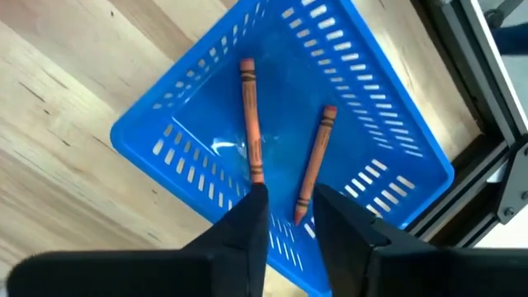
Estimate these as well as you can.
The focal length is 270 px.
> Where's the blue basket seen at (280, 124) relative to you, gripper frame, all three ways, in mm? Digits only. Use signs: + is right and down and forward.
-3, -7, +80
